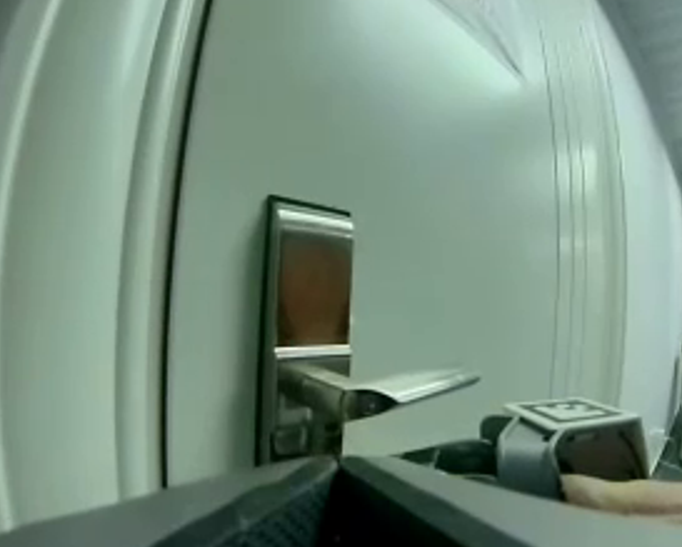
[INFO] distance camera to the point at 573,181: 24.1 in.
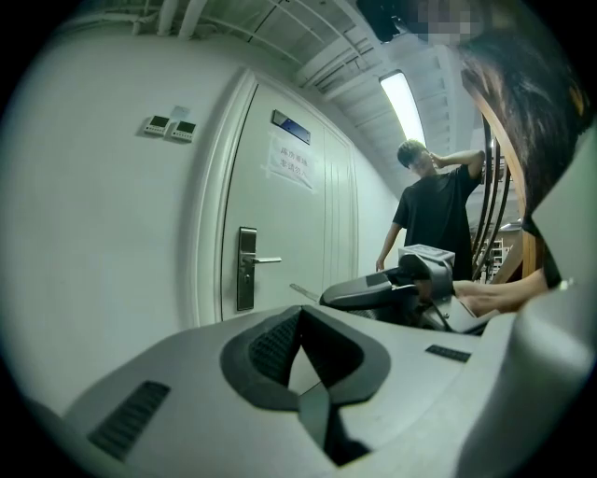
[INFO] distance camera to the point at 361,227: 47.5 in.
